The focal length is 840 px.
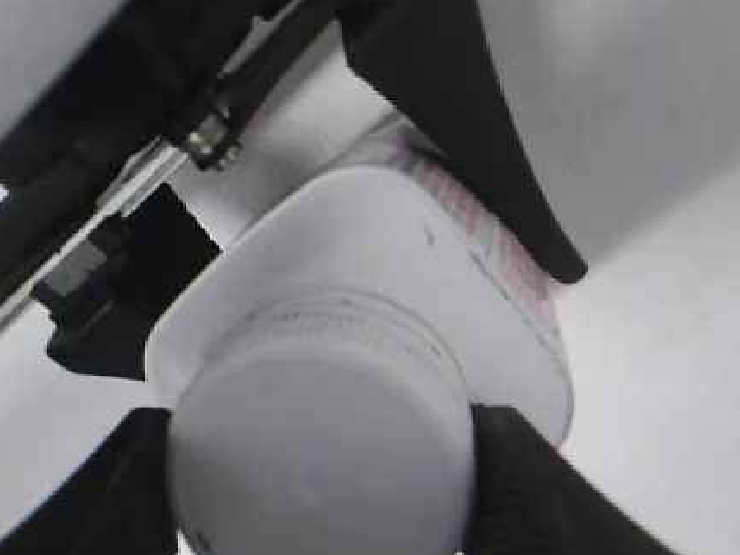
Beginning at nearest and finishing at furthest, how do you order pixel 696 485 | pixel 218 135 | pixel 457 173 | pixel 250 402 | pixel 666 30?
pixel 250 402 → pixel 218 135 → pixel 457 173 → pixel 666 30 → pixel 696 485

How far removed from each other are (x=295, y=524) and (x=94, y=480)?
24 mm

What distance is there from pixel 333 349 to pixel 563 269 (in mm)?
88

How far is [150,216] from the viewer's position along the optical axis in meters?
0.178

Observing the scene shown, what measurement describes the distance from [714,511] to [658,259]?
0.216 feet

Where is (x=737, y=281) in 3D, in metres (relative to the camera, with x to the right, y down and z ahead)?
(0.085, 0.001, 0.202)

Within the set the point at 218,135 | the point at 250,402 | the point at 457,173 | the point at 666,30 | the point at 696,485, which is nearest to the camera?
the point at 250,402

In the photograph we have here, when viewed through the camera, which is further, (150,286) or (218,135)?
(150,286)

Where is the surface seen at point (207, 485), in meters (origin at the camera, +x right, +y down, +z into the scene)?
(-0.019, 0.025, 0.099)

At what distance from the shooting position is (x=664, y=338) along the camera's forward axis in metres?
0.208

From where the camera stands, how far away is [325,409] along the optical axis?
95 mm

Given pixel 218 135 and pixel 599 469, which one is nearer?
pixel 218 135

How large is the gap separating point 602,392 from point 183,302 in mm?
125

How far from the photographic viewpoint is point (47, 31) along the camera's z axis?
6.6 centimetres

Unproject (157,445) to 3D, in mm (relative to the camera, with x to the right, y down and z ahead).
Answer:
(-27, 21, 105)

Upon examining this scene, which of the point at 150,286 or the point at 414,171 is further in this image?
the point at 150,286

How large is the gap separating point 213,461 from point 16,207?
0.073 m

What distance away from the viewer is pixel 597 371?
0.702 ft

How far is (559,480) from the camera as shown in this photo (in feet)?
0.313

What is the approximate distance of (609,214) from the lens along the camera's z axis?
0.205 metres

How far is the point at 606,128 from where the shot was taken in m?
0.200

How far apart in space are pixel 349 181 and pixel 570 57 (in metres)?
0.098

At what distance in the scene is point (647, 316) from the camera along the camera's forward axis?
208 mm
